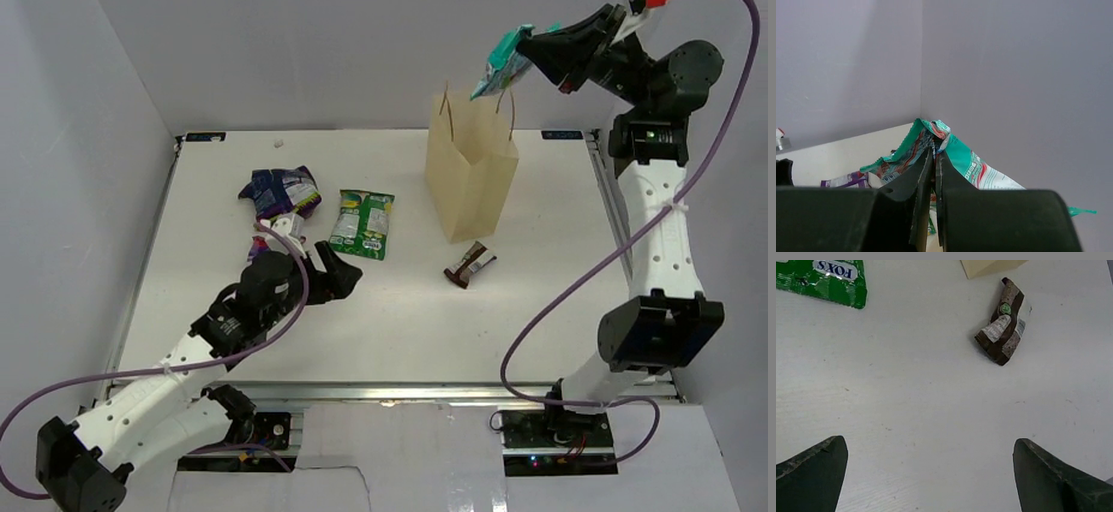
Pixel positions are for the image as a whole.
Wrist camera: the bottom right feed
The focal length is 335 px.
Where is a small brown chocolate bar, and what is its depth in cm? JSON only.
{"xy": [1005, 331], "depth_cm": 41.7}
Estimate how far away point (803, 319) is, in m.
0.30
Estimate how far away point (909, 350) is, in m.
0.37
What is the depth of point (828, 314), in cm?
32.0
